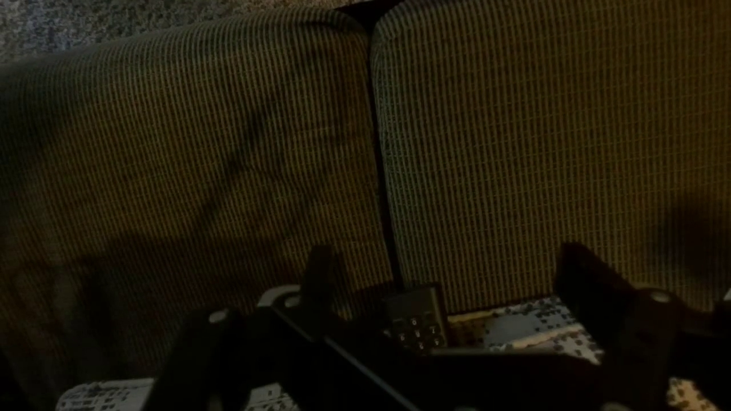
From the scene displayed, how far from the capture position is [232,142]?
1.249 ft

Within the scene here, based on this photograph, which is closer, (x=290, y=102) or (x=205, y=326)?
(x=205, y=326)

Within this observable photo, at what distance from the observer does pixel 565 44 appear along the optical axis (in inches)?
12.72

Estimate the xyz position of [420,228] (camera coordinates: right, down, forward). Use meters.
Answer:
(0.047, 0.019, 0.374)

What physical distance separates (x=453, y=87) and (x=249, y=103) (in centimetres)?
17.6

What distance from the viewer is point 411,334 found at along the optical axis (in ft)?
1.08

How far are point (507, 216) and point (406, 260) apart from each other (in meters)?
0.10

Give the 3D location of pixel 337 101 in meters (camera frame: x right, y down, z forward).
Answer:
(-0.027, -0.092, 0.366)

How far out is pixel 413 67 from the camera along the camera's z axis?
1.110 feet

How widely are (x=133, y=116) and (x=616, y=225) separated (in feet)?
1.43

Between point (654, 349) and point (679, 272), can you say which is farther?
point (679, 272)

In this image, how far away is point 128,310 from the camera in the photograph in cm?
43.4

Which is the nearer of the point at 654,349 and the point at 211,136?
the point at 654,349

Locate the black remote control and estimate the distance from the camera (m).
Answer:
[415, 314], 0.330 m

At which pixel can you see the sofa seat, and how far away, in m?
(543, 142), 0.341 m

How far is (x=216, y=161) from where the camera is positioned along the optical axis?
38.7 cm

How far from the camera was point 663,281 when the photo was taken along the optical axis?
0.36 m

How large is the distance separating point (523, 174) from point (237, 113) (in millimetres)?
253

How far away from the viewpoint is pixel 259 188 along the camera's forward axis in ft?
1.28
